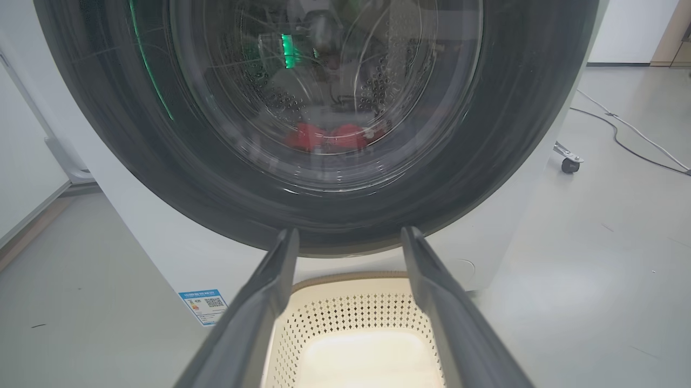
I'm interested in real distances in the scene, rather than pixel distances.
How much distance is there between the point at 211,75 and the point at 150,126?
76 millimetres

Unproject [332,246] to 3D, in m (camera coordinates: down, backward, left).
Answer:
(0.073, -0.325, 0.014)

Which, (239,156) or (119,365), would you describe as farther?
(119,365)

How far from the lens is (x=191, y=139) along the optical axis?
25.8cm

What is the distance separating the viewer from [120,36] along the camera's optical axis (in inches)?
7.98

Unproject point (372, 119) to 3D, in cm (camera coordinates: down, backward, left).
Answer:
(-8.8, -34.5, -3.7)

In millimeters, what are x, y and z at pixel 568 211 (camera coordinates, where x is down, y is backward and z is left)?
(67, -715, -616)

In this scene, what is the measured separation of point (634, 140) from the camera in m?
1.08

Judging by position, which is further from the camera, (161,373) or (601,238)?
(601,238)

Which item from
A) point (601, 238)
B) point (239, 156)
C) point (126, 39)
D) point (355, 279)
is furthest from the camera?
point (601, 238)

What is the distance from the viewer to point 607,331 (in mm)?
440

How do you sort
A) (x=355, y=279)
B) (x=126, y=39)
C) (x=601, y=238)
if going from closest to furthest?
(x=126, y=39) < (x=355, y=279) < (x=601, y=238)

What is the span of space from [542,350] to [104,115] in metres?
0.65

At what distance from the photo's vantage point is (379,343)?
43.3 centimetres

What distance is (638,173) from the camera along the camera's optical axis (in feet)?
2.88

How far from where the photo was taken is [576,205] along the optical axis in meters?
0.74

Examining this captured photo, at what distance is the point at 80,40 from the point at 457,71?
1.065ft

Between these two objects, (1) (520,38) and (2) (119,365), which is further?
(2) (119,365)

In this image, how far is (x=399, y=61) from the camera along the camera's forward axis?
302 millimetres

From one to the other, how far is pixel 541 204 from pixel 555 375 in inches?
19.36

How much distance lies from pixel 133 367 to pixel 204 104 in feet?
1.52

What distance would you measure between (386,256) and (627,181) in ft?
3.22

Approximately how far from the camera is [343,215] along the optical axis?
315 millimetres
